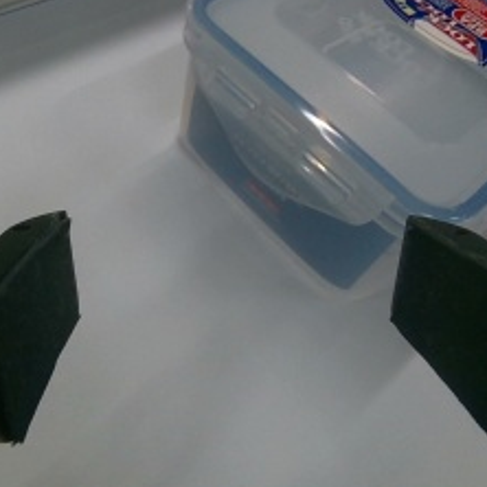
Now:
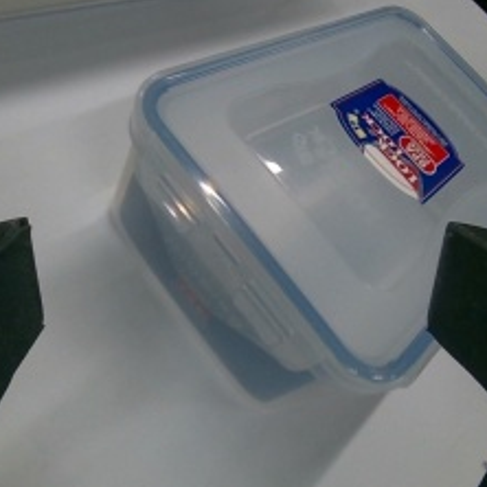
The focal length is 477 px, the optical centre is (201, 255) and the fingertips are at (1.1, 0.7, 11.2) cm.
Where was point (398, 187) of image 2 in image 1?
[454, 54]
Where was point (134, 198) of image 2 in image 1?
[198, 109]
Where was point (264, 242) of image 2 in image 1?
[318, 110]
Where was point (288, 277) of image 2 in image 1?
[345, 137]
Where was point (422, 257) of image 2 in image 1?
[485, 112]
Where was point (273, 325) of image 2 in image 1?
[336, 184]
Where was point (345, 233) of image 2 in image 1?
[401, 98]
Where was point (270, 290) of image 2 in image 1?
[329, 151]
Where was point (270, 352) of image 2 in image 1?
[336, 213]
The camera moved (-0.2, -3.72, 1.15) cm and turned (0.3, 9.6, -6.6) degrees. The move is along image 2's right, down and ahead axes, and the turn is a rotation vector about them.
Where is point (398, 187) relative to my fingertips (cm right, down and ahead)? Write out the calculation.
Match in image 1: (454, 54)
Lens distortion: small
With the camera's turn undone = (454, 54) rotated by (-0.3, -9.6, 6.6) degrees = (378, 95)
Disparity in y = 95 - 187 = -92 px
Pixels from centre = 95 - 255 = -160 px
Depth = (focal length * move down - pixels from centre * move ahead) / disparity = (477 * (-3.72) - (-160) * 1.15) / (-92) = (-1774.44 - (-184)) / (-92) = -1590.44 / (-92) = 17.3 cm
Right of the camera = (x - centre x) * depth / focal length = (398 - 201) * 17.3 / 477 = 7.1 cm
Down from the camera = (y - centre y) * depth / focal length = (187 - 255) * 17.3 / 477 = -2.5 cm
Offset = (right, down, depth) - fingertips = (7.1, -2.5, 17.3) - (1.1, 0.7, 11.2) = (6.0, -3.2, 6.1) cm
Between the fingers? no
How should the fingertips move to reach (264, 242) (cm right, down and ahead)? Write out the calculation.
Match in image 1: (318, 110)
Lens distortion: small
With the camera's turn undone = (318, 110) rotated by (-0.3, -9.6, 6.6) degrees = (251, 126)
Disparity in y = 126 - 242 = -116 px
Pixels from centre = 126 - 255 = -129 px
Depth = (focal length * move down - pixels from centre * move ahead) / disparity = (477 * (-3.72) - (-129) * 1.15) / (-116) = (-1774.44 - (-148.35)) / (-116) = -1626.09 / (-116) = 14.0 cm
Right of the camera = (x - centre x) * depth / focal length = (264 - 201) * 14.0 / 477 = 1.8 cm
Down from the camera = (y - centre y) * depth / focal length = (242 - 255) * 14.0 / 477 = -0.4 cm
Offset = (right, down, depth) - fingertips = (1.8, -0.4, 14.0) - (1.1, 0.7, 11.2) = (0.7, -1.1, 2.8) cm
Between the fingers? no
